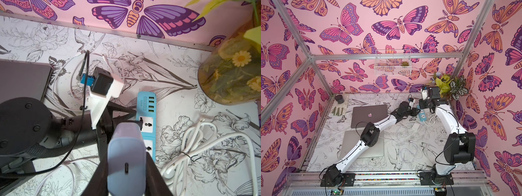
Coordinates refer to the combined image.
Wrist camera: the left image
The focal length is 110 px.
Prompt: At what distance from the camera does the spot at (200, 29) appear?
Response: Approximately 0.340 m.

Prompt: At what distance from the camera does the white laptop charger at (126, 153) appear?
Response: Approximately 0.080 m.

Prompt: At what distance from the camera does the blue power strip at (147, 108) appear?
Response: Approximately 0.279 m.

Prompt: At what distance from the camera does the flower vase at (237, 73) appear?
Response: Approximately 0.226 m.

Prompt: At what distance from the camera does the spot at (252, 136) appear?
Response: Approximately 0.294 m.

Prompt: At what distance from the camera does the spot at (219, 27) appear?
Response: Approximately 0.325 m.

